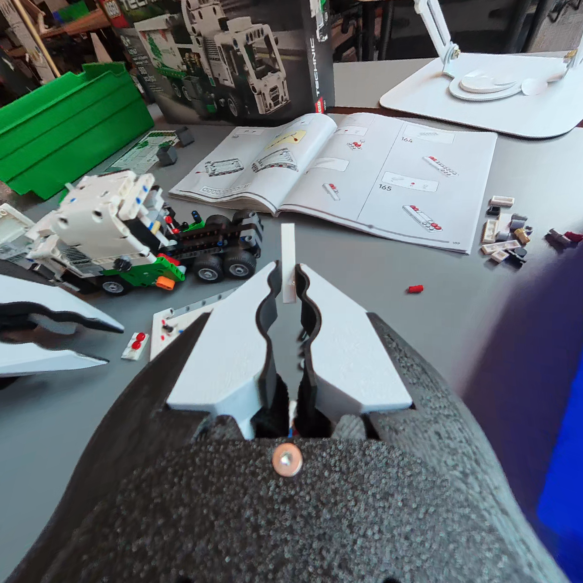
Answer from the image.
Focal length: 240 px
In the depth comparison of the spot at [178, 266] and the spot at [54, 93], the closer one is the spot at [178, 266].
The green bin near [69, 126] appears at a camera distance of 0.427 metres.
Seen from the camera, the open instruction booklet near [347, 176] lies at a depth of 0.265 metres.
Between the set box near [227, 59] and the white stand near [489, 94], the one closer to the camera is the white stand.
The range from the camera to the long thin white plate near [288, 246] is 0.147 metres.
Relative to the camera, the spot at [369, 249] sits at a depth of 0.226 metres.
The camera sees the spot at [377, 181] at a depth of 0.259 metres.
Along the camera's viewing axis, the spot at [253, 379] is 0.070 metres out.
